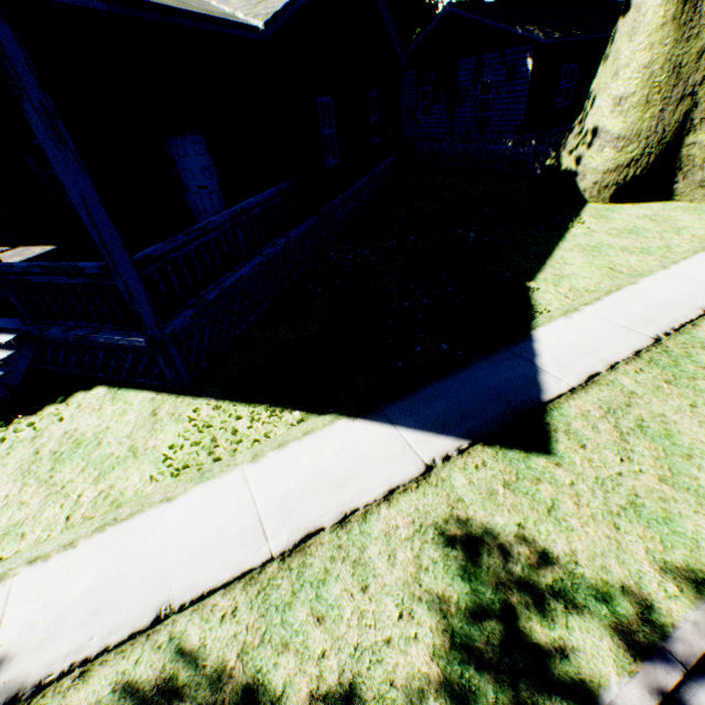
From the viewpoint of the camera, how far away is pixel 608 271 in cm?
706

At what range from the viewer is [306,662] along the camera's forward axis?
2559 millimetres

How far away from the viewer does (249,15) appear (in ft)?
20.2

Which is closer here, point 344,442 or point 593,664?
point 593,664

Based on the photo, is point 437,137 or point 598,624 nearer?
point 598,624

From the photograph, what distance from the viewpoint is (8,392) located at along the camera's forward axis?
566cm

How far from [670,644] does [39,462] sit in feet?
22.0

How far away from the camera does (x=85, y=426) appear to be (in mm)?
5117

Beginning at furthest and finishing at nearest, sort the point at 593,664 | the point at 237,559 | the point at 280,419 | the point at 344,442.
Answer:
the point at 280,419 > the point at 344,442 > the point at 237,559 > the point at 593,664

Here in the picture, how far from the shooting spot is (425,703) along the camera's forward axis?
7.59 ft

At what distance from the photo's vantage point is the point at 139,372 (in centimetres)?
565

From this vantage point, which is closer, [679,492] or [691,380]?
[679,492]

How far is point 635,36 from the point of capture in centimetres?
890

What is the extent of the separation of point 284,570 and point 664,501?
3.46 meters

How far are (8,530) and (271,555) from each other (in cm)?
311

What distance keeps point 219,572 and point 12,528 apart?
8.73 ft

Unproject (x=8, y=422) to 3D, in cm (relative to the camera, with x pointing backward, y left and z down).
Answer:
(-541, 529, 107)

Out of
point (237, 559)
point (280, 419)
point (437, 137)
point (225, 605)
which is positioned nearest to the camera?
point (225, 605)

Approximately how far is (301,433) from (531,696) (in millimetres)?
3014

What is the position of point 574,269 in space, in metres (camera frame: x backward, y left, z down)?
(-7.31, -4.60, -1.73)

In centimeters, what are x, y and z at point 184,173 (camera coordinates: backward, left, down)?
(-884, 421, -449)

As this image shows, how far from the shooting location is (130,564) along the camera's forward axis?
330cm

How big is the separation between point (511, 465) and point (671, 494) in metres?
1.34
